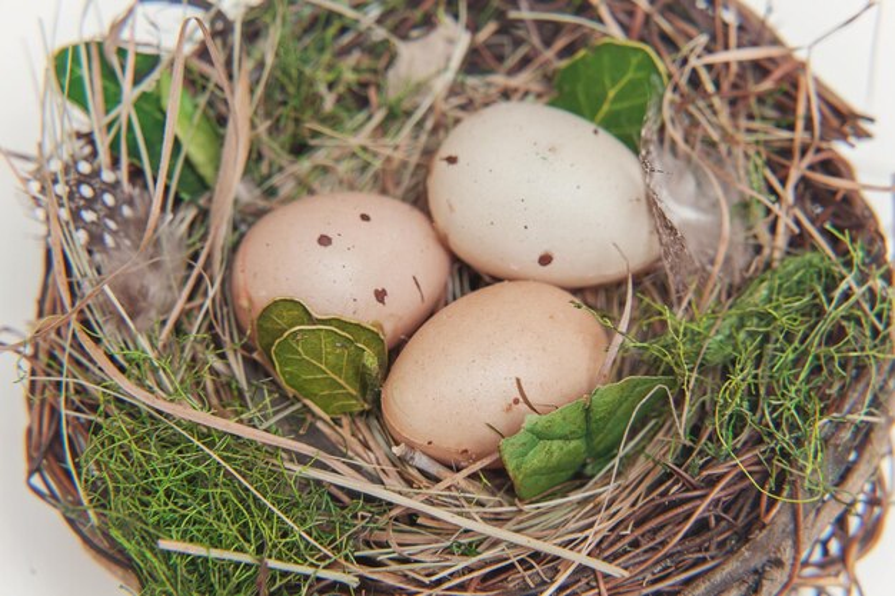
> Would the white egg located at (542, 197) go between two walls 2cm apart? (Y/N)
N
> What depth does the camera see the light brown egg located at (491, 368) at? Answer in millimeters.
292
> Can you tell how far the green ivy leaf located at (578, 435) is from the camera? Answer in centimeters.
29.6
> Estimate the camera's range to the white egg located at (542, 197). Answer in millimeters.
306
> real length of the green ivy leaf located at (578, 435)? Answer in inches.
1.7
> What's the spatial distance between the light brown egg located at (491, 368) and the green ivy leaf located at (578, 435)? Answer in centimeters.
2.6
